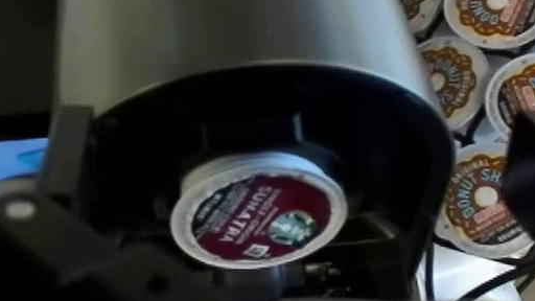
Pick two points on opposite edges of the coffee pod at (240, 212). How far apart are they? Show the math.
Real span: about 5.0 cm
Edges: (169, 220), (347, 200)
Span in the image = sqrt((347 - 169)^2 + (220 - 200)^2) = 179 px
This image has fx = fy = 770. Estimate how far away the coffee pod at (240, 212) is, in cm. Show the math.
Depth = focal length * real span / span in the image = 770 * 5.0 / 179 = 21.5 cm
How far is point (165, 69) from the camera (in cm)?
18.9
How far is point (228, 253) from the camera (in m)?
0.227
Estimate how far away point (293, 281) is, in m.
0.258
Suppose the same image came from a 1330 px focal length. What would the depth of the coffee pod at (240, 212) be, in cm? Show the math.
Depth = focal length * real span / span in the image = 1330 * 5.0 / 179 = 37.2 cm
